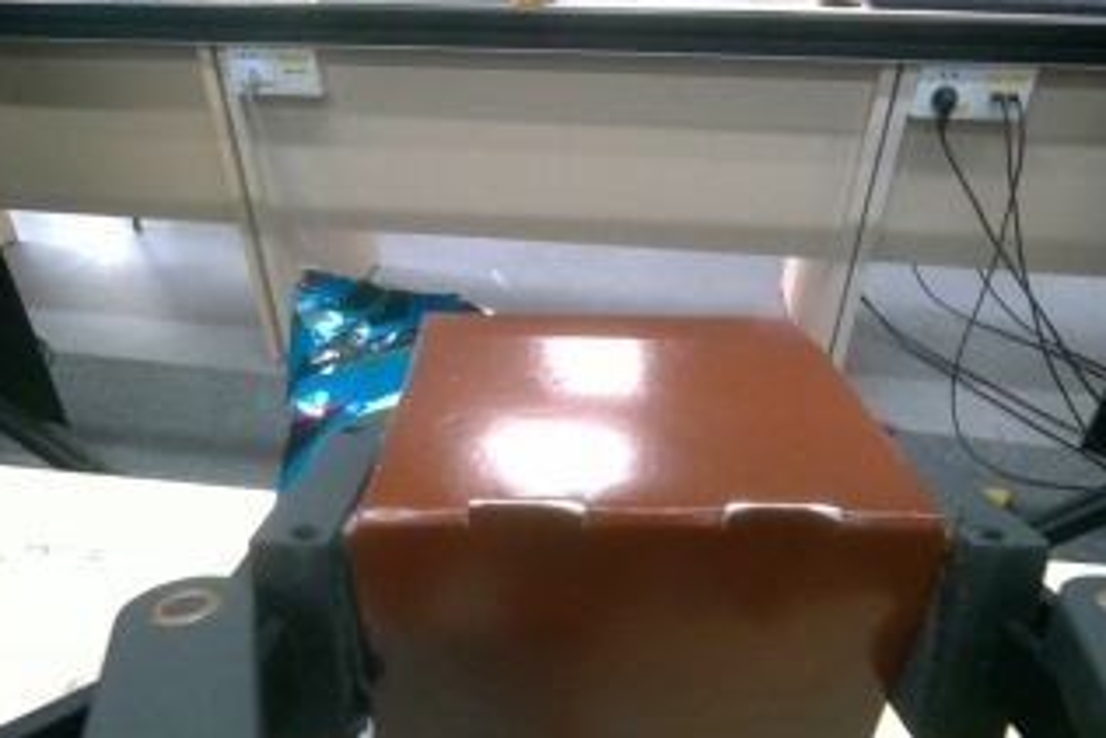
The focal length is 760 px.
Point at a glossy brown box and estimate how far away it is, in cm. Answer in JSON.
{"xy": [649, 540], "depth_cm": 7.0}
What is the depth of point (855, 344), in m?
1.735
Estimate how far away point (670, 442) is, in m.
0.079
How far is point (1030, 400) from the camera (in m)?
1.558
